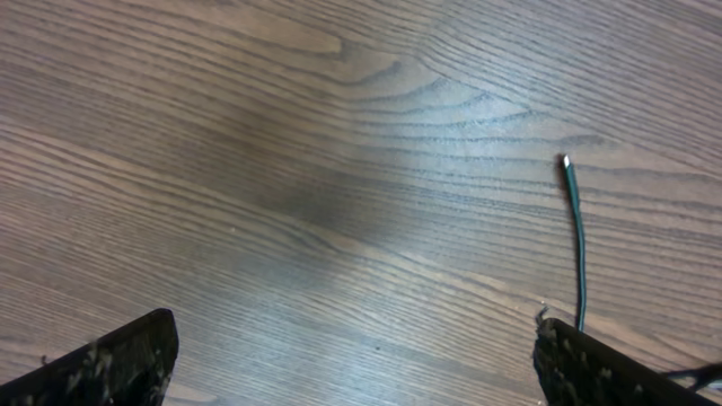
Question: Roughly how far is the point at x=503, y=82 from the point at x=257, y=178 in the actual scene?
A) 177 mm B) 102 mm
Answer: A)

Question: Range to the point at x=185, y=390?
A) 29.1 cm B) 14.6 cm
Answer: A)

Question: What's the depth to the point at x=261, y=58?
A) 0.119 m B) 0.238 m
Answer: B)

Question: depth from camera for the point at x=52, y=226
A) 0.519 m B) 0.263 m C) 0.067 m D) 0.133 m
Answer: B)

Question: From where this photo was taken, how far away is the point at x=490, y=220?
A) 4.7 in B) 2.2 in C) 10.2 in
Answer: C)

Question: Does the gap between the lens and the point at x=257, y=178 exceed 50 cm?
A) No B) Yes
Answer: A)

